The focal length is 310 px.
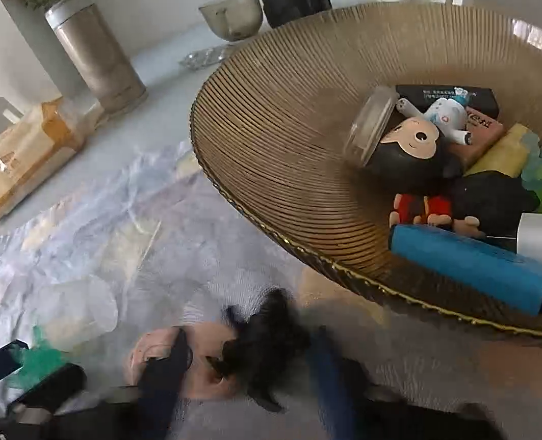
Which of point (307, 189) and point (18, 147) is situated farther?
point (18, 147)

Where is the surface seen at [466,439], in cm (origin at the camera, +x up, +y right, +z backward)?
(-5.1, 5.0, -5.2)

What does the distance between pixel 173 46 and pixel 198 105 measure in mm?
624

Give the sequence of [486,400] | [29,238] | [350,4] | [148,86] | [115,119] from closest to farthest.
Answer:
[486,400]
[29,238]
[115,119]
[148,86]
[350,4]

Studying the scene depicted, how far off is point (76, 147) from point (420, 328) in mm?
415

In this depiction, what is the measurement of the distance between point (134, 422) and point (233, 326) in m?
0.072

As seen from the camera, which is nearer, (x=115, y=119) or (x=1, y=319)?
(x=1, y=319)

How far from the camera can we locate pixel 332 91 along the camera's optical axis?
207 mm

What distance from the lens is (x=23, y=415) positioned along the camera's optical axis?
5.4 centimetres

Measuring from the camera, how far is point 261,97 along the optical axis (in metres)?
0.175

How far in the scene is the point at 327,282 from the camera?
0.140 metres

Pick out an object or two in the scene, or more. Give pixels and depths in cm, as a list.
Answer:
- ribbed amber bowl (295, 107): 19.1 cm
- blue tube (484, 272): 7.9 cm

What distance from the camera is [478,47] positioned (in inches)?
7.04

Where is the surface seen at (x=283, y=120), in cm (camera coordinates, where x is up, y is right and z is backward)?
(5.9, 0.8, -18.0)

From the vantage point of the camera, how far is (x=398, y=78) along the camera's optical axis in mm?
215

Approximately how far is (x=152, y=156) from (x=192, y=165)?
0.193 feet

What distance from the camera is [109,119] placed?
391 millimetres

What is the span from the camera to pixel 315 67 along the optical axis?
0.203 metres
